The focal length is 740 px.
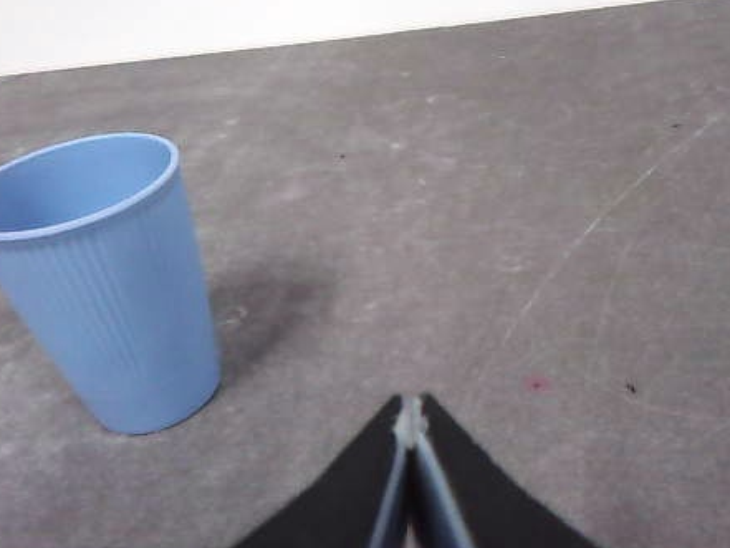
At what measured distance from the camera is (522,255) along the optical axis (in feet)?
1.23

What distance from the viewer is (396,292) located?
0.37 m

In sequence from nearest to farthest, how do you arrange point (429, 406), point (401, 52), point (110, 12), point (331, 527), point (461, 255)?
point (331, 527) < point (429, 406) < point (461, 255) < point (401, 52) < point (110, 12)

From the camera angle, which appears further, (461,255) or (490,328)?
(461,255)

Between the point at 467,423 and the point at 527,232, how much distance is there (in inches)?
5.43

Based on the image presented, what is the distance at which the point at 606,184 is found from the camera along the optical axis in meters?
0.42

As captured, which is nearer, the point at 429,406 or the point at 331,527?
the point at 331,527

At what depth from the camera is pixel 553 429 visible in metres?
0.28

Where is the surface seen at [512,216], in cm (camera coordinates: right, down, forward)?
(8.2, -3.2, 40.9)

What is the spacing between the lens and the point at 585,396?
288 millimetres

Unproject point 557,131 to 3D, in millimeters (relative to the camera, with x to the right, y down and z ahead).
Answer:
(127, -94, 487)

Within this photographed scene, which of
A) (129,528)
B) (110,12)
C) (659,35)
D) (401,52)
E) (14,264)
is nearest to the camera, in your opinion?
(14,264)

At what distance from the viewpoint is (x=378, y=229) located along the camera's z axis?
42.5cm

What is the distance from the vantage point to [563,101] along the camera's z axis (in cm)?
52.3

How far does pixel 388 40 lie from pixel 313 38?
82 mm

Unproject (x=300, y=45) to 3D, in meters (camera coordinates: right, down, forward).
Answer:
(-0.064, -0.228, 0.749)

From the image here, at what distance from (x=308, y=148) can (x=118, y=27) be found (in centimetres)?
36.1

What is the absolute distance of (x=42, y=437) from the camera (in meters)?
0.33

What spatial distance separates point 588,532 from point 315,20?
24.18 inches

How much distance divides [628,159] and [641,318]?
0.494ft

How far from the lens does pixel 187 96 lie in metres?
0.68

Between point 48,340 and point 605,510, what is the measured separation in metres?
0.20

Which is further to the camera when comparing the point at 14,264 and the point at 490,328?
the point at 490,328
